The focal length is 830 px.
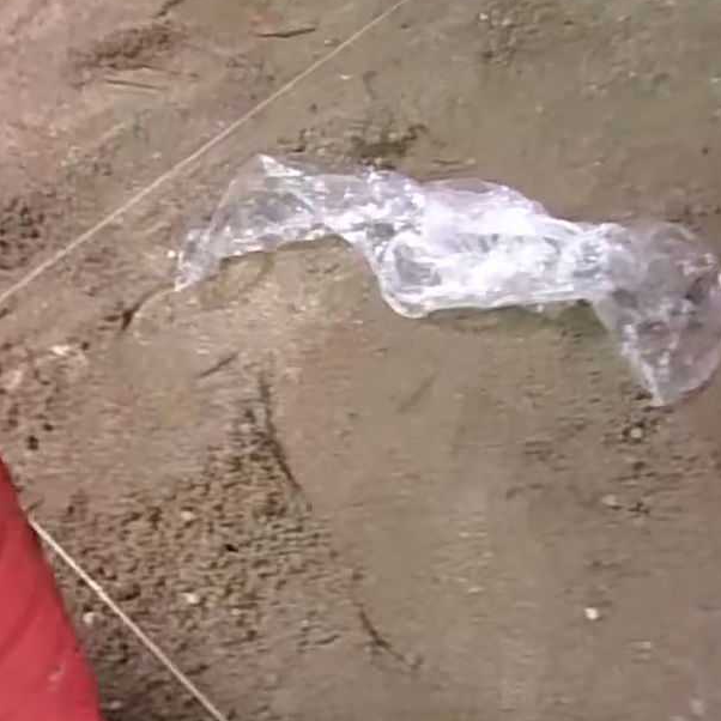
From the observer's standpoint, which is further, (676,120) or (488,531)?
(676,120)

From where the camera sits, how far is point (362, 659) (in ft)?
1.506

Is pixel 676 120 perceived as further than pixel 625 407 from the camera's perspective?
Yes

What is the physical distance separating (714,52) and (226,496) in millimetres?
602

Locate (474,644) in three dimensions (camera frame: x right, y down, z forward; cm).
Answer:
(6.5, 16.1, 47.4)

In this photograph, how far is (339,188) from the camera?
63.7 centimetres

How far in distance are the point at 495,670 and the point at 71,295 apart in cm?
39.1

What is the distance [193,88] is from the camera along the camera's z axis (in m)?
0.720

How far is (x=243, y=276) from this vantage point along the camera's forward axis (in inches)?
24.42

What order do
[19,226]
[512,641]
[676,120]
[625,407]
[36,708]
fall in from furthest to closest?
[676,120], [19,226], [625,407], [512,641], [36,708]

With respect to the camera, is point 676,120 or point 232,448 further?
point 676,120

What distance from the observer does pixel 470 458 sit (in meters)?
0.535

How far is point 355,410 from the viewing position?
0.557m

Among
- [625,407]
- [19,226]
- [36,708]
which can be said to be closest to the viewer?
[36,708]

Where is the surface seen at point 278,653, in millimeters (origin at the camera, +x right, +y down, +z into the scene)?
(-45, 161, 457)

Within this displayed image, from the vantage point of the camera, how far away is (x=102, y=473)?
515 millimetres

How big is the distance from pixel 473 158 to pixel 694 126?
0.636ft

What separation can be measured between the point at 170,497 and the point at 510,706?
0.750ft

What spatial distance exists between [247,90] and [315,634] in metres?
0.466

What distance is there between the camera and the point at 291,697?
444 millimetres

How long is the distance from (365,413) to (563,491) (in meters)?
0.136

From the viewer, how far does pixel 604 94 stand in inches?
29.21

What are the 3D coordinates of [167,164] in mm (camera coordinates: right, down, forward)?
(-158, -160, 670)
